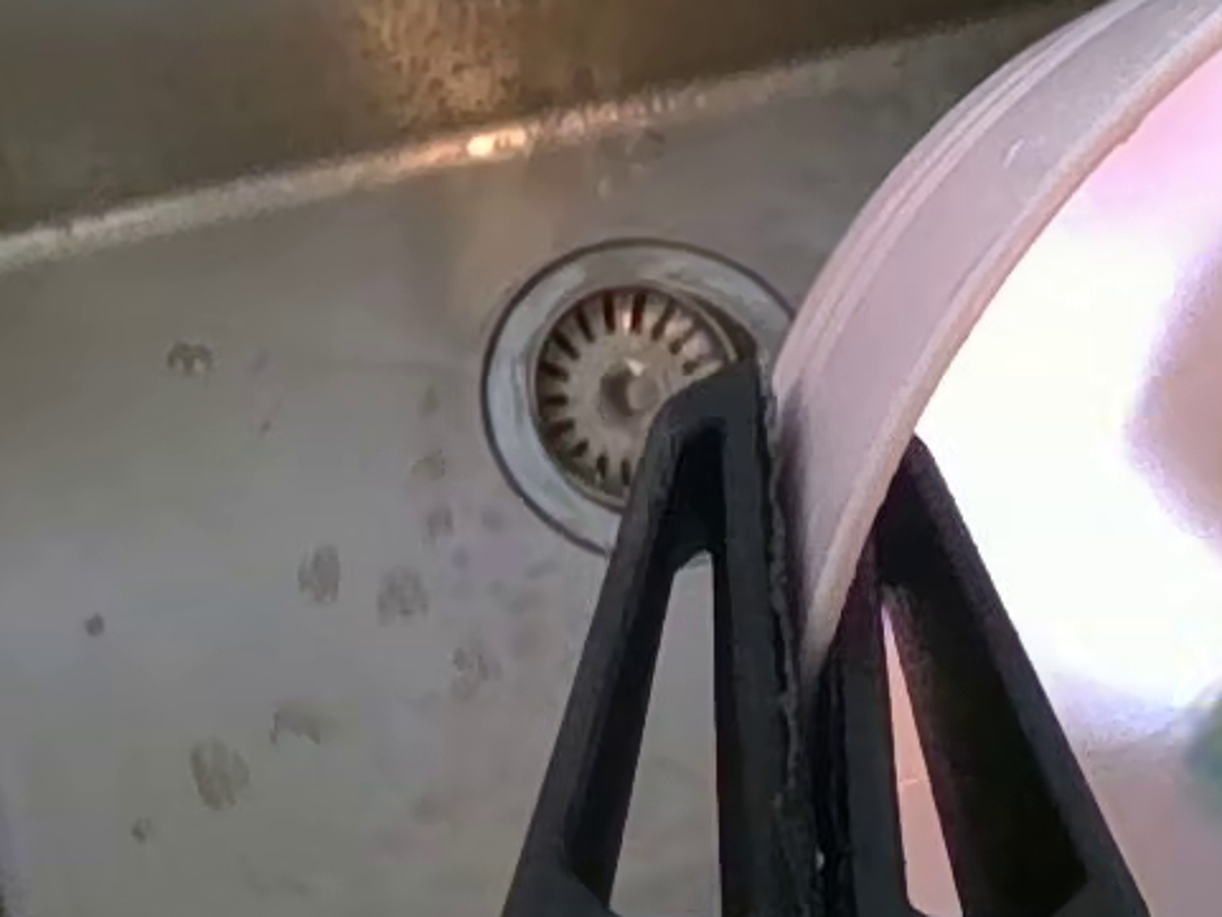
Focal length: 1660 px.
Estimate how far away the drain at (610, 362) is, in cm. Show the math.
True span ≈ 10.1 cm
Endpoints: (511, 480), (702, 255)
Span in the image = √((702 − 511)² + (480 − 255)²) = 295 px
Depth = focal length × true span ÷ span in the image = 1660 × 10.1 ÷ 295 = 56.8 cm
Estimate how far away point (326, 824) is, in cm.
48.8
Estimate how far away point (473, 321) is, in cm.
53.7
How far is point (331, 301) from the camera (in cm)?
53.3
